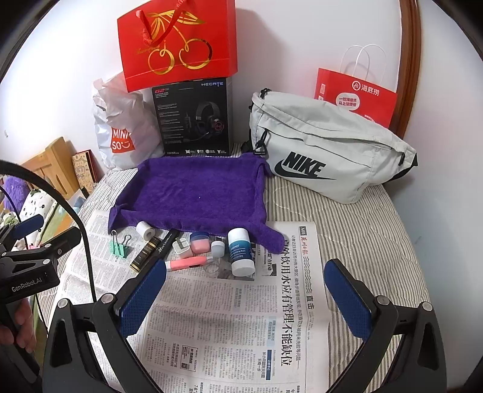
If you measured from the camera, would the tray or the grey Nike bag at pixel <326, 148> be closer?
the grey Nike bag
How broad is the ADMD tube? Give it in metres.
about 0.034 m
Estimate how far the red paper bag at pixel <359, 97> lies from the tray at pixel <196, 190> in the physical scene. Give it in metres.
about 0.483 m
